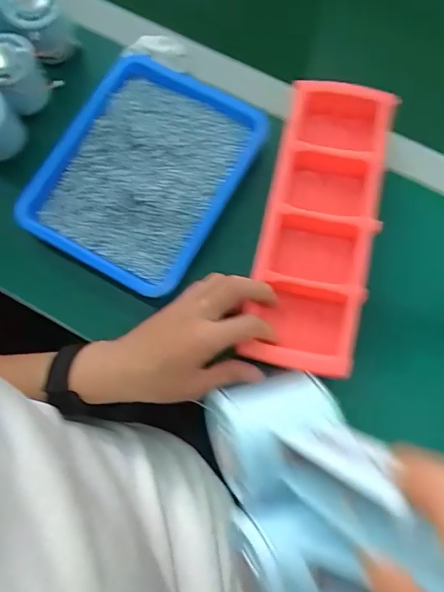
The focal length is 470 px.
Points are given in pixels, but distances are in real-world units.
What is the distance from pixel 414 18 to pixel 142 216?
2.278 ft

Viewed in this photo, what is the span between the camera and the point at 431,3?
75.8 cm

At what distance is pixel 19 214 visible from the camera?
17.60 inches

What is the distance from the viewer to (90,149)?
0.47 metres

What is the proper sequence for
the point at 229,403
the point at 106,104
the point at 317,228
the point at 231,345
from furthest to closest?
the point at 106,104
the point at 317,228
the point at 231,345
the point at 229,403

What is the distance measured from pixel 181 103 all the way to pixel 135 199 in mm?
114

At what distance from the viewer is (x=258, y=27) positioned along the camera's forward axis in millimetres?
1004

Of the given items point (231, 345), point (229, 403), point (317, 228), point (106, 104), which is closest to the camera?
point (229, 403)

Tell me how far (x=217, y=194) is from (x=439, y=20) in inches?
25.07

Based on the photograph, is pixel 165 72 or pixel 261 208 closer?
pixel 261 208

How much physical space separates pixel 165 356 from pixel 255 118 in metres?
0.26

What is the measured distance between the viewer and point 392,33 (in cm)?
89.4

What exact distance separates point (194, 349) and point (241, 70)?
12.20 inches

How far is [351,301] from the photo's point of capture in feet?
1.33

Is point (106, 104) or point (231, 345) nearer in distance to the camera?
point (231, 345)

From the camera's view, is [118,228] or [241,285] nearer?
[241,285]

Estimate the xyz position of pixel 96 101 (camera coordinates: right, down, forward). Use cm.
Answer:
(-13.1, -20.2, 48.8)

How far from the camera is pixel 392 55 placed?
96.4 cm

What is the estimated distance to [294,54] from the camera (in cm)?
101.9

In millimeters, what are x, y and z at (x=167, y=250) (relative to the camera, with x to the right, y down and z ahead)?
(-52, -43, 447)

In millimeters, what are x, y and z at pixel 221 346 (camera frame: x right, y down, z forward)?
(0, 41, 383)

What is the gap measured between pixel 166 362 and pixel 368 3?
2.505 feet

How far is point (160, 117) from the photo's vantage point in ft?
1.55
